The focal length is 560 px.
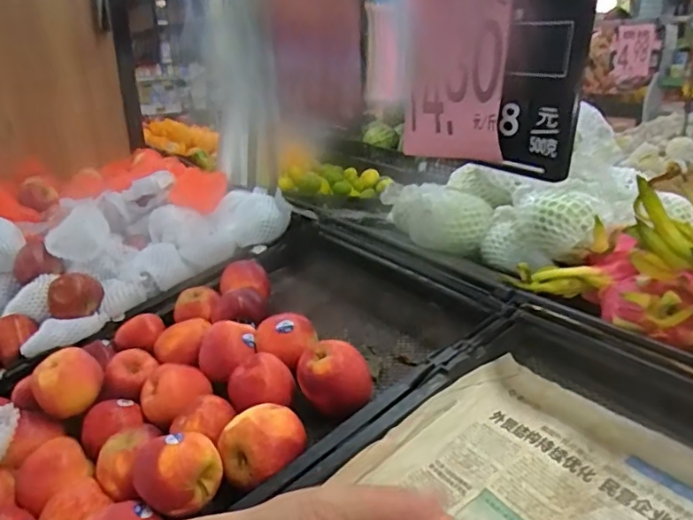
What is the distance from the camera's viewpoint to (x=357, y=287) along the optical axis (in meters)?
0.809

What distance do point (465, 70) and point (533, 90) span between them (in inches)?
3.16

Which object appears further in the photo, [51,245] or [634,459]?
[51,245]

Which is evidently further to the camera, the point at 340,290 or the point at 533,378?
the point at 340,290

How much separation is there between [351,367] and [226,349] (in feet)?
0.537

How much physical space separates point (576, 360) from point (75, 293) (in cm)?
64.3

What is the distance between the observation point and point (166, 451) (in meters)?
0.487

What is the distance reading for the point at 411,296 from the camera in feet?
2.422

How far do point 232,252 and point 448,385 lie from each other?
432 mm

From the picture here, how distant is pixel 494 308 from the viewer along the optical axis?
0.657 metres

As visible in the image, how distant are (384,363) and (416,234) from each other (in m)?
0.246

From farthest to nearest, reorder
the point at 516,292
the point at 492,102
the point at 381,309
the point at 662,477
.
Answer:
1. the point at 381,309
2. the point at 516,292
3. the point at 492,102
4. the point at 662,477

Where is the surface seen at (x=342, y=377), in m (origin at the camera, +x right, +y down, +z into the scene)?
(-0.005, 0.117, 0.564)

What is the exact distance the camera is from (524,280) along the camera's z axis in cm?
68.2

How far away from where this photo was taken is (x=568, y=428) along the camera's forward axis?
52.5 cm

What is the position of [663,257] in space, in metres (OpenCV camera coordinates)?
(0.304, -0.003, 0.567)

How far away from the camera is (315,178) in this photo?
1.395 meters

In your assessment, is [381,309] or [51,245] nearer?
[381,309]

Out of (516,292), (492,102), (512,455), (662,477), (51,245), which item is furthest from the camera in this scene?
(51,245)

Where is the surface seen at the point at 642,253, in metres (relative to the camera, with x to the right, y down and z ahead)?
(0.288, -0.007, 0.574)

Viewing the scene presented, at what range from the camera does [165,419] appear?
583 mm

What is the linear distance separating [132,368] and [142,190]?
42.3 cm

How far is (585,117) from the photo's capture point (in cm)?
85.8
